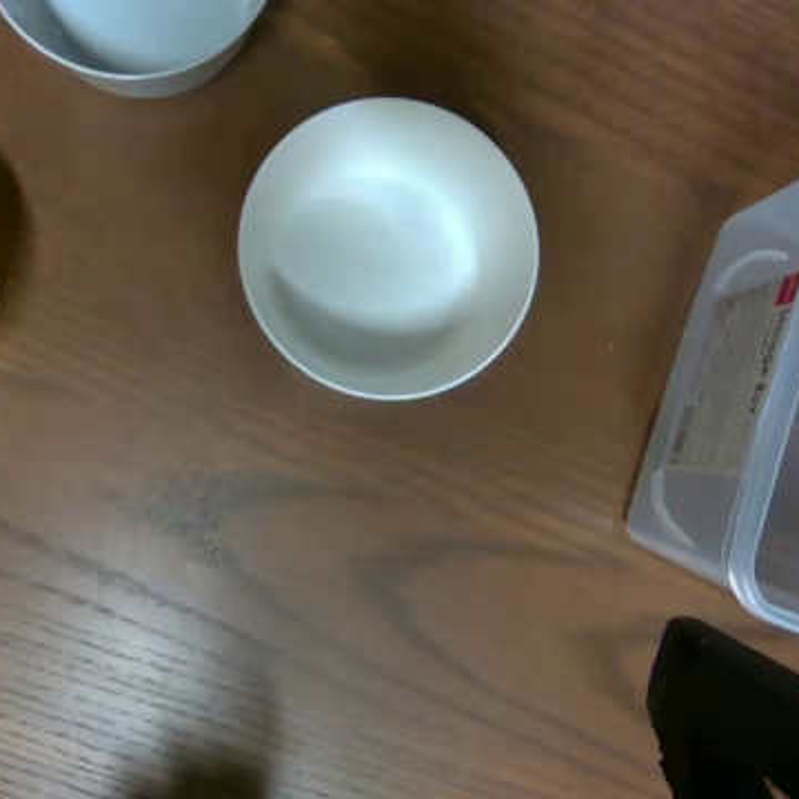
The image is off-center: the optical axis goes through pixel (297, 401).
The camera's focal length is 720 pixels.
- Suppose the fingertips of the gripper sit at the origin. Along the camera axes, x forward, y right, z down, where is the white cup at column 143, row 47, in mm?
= [230, -69, -195]
